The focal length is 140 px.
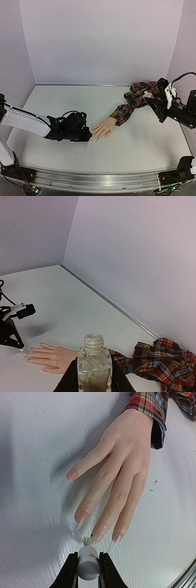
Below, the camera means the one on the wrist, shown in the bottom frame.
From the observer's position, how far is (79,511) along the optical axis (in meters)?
0.122

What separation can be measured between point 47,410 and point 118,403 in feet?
0.418

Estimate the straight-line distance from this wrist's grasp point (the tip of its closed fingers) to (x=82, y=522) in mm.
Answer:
35

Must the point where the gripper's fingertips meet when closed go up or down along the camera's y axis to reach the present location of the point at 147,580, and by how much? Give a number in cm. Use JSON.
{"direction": "down", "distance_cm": 10.2}

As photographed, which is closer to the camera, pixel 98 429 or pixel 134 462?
pixel 134 462

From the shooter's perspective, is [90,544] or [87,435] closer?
[90,544]

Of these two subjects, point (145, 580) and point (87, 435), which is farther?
point (145, 580)

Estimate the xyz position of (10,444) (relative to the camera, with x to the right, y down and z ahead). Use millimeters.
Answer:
(-91, -47, 120)

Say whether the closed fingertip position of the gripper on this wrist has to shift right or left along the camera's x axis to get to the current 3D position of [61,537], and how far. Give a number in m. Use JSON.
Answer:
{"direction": "left", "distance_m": 0.033}

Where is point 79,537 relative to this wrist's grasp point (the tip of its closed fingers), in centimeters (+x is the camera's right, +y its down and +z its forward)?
(-1.5, 0.2, 5.1)

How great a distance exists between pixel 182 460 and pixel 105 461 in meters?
0.251

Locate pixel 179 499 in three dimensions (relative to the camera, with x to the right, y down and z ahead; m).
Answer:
(0.169, 0.020, 0.256)

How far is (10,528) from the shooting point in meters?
0.112

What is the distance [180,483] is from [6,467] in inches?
12.25

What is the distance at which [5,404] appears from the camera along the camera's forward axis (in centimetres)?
11.8

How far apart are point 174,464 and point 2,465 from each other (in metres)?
0.304

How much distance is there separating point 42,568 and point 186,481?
1.088ft

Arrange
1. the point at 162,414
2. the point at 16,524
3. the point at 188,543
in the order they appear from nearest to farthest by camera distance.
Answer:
the point at 16,524
the point at 162,414
the point at 188,543

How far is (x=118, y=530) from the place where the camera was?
0.135m

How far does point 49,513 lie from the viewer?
133 mm

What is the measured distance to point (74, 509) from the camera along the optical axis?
0.483ft

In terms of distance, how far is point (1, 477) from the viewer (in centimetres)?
11.3

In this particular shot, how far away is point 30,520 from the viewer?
12.3 centimetres

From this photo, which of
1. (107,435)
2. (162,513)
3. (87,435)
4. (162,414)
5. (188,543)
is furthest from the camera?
(188,543)

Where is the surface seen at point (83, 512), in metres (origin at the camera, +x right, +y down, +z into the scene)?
(-0.013, 0.020, 0.122)

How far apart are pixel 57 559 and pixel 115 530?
6.8 cm

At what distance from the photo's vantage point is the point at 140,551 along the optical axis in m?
0.187
